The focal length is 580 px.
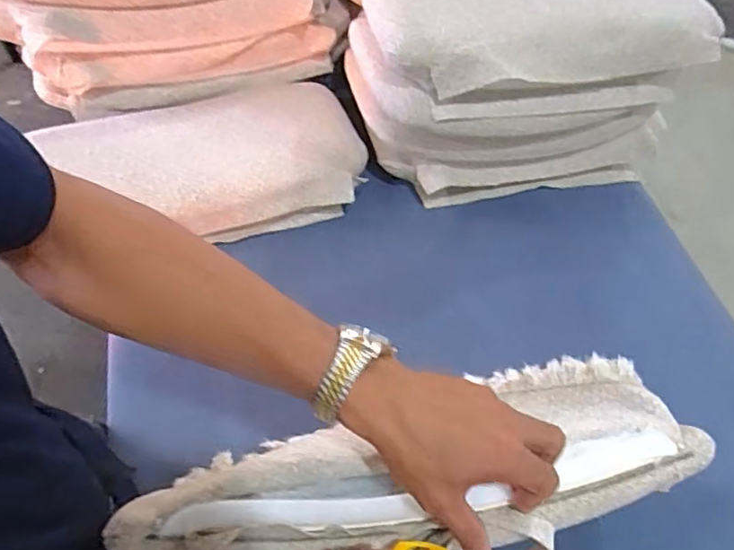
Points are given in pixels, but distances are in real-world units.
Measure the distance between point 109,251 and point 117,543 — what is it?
0.19 meters

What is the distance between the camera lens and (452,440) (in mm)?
338

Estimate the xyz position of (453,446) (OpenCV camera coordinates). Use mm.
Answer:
(51, 101, 337)

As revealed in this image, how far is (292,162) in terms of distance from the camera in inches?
29.93

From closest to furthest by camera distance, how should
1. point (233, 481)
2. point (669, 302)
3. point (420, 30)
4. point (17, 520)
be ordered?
point (17, 520) → point (233, 481) → point (420, 30) → point (669, 302)

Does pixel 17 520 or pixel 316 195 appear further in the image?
pixel 316 195

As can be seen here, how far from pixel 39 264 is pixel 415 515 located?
281 millimetres

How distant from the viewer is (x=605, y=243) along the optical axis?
788 millimetres

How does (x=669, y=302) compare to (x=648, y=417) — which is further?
(x=669, y=302)

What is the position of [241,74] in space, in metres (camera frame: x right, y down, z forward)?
(-0.188, -0.303, 0.891)

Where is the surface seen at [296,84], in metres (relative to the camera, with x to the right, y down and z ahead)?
(-0.101, -0.278, 0.860)

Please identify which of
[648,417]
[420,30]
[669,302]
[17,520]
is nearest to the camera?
[17,520]

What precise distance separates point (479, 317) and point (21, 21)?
2.258 ft

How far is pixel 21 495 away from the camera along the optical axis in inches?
12.97

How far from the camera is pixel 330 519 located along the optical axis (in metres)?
0.38

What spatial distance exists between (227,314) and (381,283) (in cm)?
43.4

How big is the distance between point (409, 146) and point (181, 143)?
0.30 metres

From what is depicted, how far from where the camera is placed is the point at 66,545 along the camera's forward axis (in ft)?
1.19

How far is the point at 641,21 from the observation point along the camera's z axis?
0.70 m

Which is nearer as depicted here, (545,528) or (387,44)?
(545,528)

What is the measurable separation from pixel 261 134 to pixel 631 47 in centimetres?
48.2

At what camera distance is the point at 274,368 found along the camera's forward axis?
0.36 m

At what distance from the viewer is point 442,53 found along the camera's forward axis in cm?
64.6
